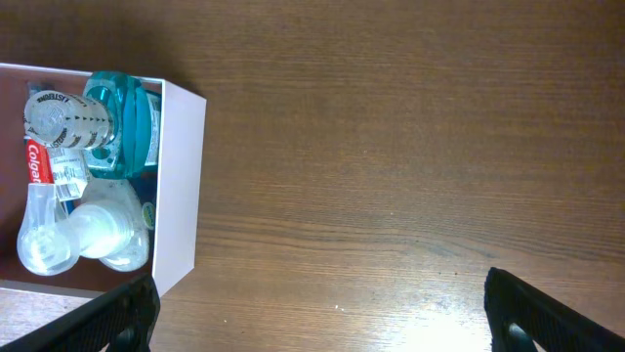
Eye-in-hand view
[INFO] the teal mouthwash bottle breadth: 9 centimetres
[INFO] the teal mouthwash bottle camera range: 20 centimetres
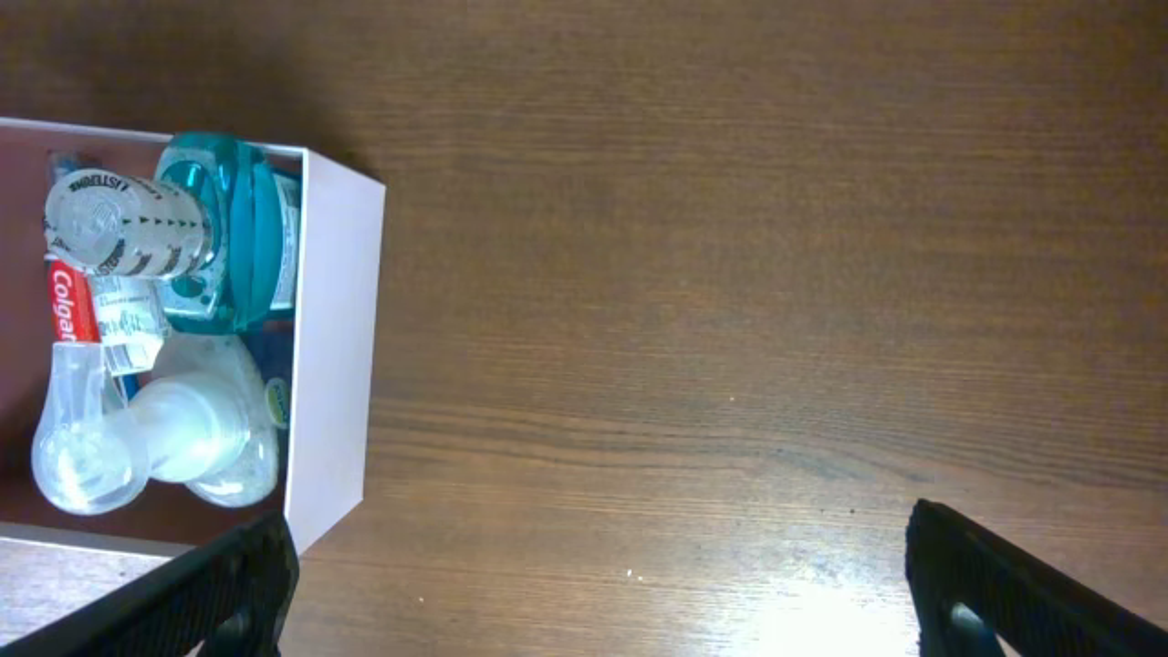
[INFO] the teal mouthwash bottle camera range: 20 centimetres
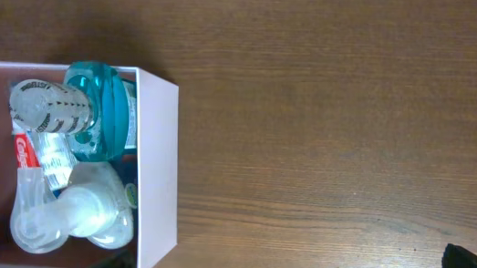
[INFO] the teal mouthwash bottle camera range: 20 centimetres
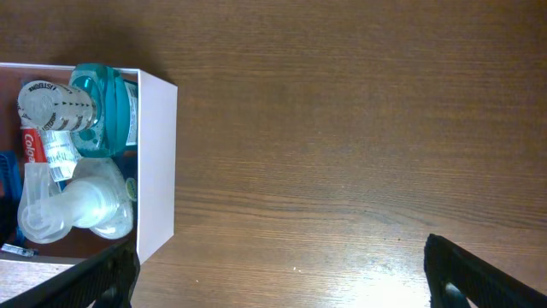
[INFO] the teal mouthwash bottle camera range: 20 centimetres
